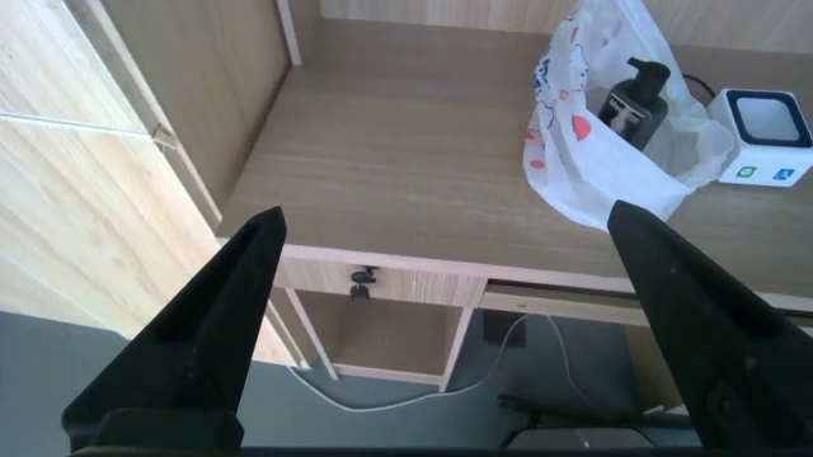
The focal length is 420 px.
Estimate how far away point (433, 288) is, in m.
0.539
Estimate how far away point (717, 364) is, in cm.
8.3
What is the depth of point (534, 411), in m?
1.015
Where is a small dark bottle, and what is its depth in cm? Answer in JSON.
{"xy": [633, 112], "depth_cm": 46.7}
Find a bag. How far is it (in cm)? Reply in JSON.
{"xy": [588, 170], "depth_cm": 44.8}
